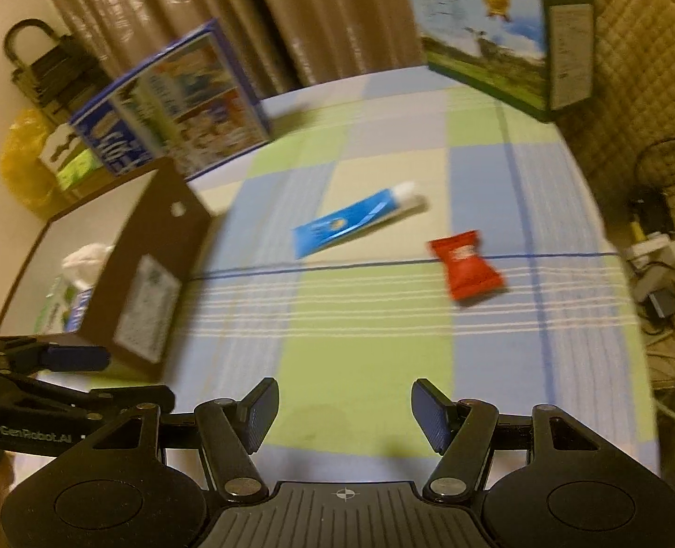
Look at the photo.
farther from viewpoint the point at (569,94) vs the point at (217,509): the point at (569,94)
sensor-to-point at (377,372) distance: 10.6 in
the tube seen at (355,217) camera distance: 14.2 in
